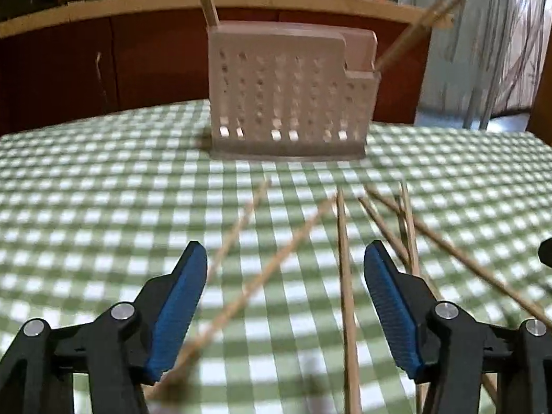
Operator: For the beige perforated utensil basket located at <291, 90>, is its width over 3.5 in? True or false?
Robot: true
